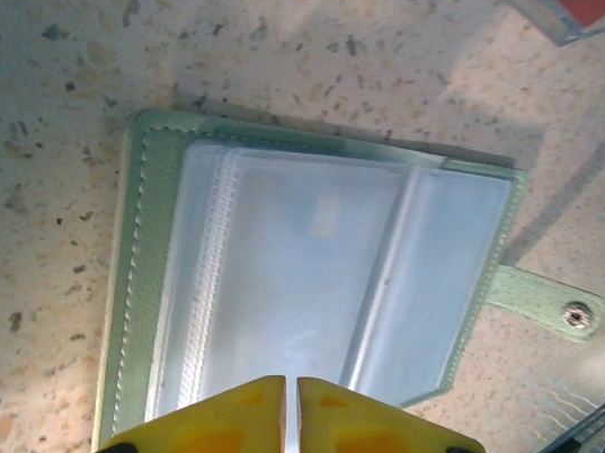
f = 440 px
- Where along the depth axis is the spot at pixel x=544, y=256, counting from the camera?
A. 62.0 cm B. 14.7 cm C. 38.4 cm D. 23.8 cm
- D. 23.8 cm
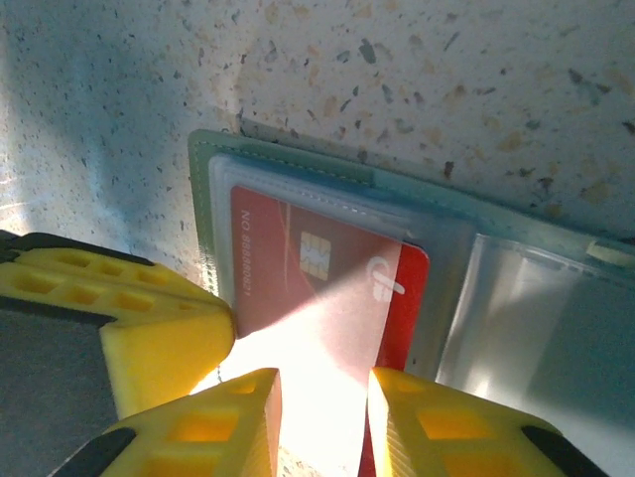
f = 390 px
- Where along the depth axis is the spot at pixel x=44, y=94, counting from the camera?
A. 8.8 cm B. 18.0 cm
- B. 18.0 cm
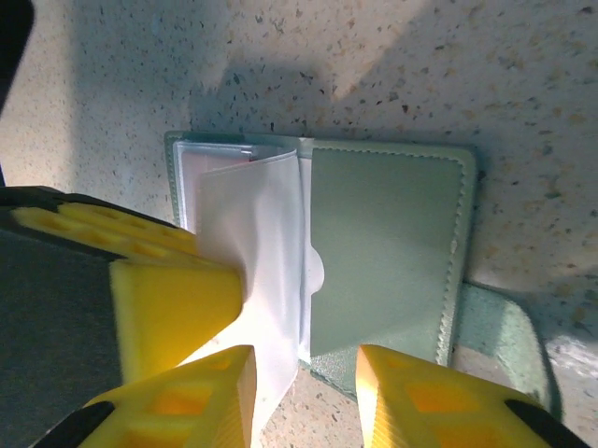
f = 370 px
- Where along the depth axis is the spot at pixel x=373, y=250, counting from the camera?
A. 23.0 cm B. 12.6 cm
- B. 12.6 cm
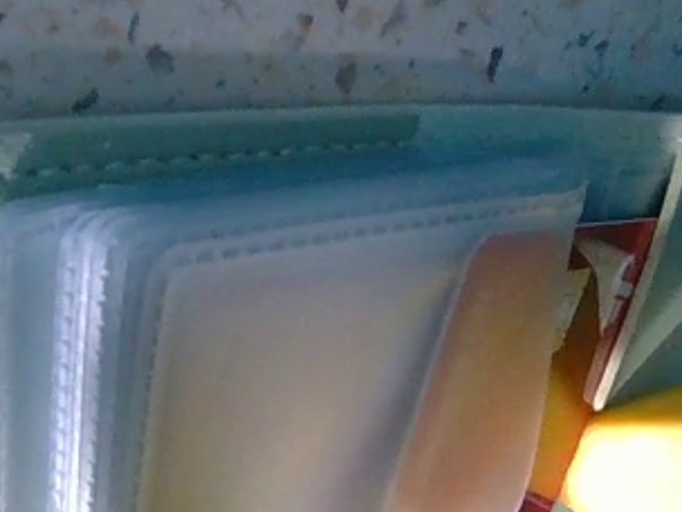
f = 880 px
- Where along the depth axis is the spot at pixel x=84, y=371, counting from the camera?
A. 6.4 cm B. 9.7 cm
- A. 6.4 cm
